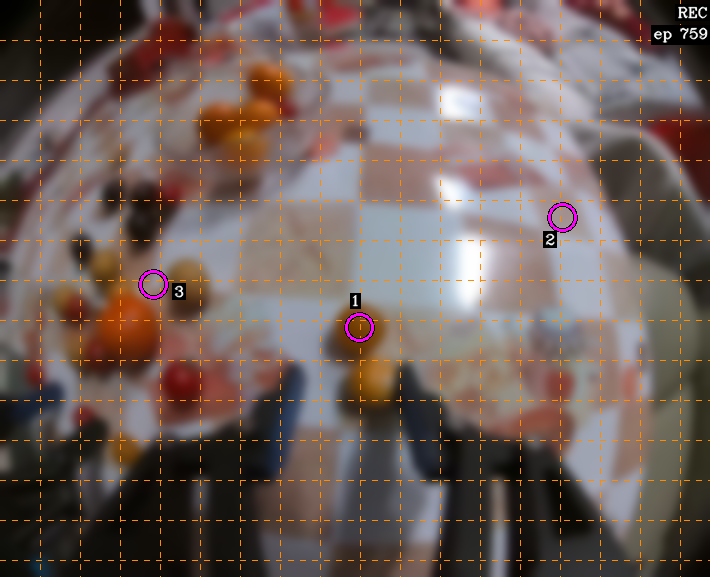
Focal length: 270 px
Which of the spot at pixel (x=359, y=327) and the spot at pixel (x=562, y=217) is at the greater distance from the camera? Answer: From the camera's viewpoint, the farther of the spot at pixel (x=359, y=327) and the spot at pixel (x=562, y=217) is the spot at pixel (x=562, y=217).
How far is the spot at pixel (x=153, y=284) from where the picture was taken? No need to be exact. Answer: Measured from the camera, the spot at pixel (x=153, y=284) is 14 centimetres away.
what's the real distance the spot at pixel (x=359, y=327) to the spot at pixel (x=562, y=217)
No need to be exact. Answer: In the real scene, the spot at pixel (x=359, y=327) and the spot at pixel (x=562, y=217) are separated by 19 centimetres, point to point.
